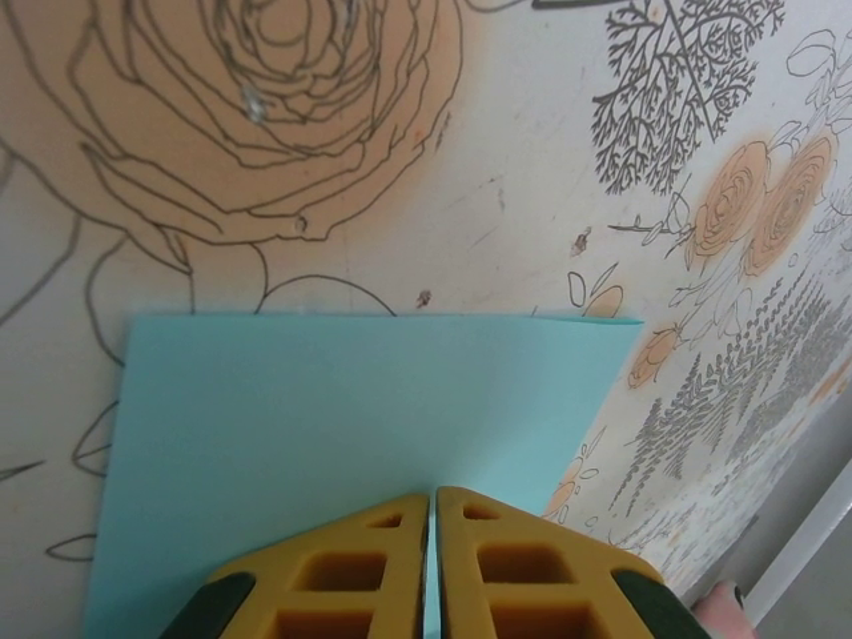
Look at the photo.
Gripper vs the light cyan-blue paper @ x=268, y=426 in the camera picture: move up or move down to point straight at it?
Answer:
Up
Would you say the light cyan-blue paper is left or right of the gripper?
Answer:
Left
